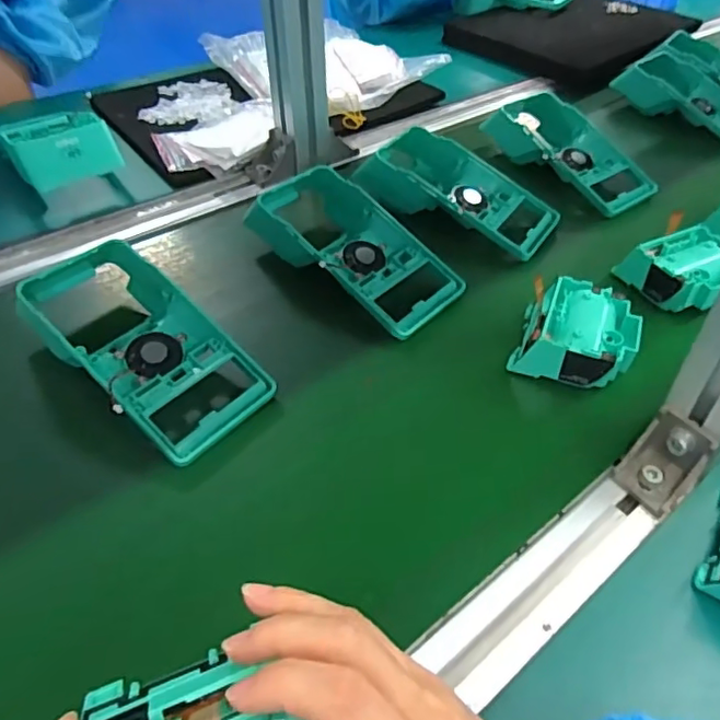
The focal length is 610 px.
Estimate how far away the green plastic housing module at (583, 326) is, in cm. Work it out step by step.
Edge pixels: (525, 314), (638, 351)
Actual span ~ 8.5 cm
Span in the image = sqrt((638 - 525)**2 + (351 - 314)**2) = 119 px
Depth = focal length * actual span / span in the image = 610 * 8.5 / 119 = 43.6 cm
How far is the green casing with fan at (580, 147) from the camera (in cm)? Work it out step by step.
Edge pixels: (511, 103), (625, 212)
Actual span ~ 16.7 cm
Span in the image = sqrt((625 - 511)**2 + (212 - 103)**2) = 158 px
Depth = focal length * actual span / span in the image = 610 * 16.7 / 158 = 64.5 cm
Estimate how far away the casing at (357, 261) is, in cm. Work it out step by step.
Edge pixels: (274, 185), (430, 321)
Actual span ~ 17.0 cm
Span in the image = sqrt((430 - 274)**2 + (321 - 185)**2) = 207 px
Depth = focal length * actual span / span in the image = 610 * 17.0 / 207 = 50.1 cm
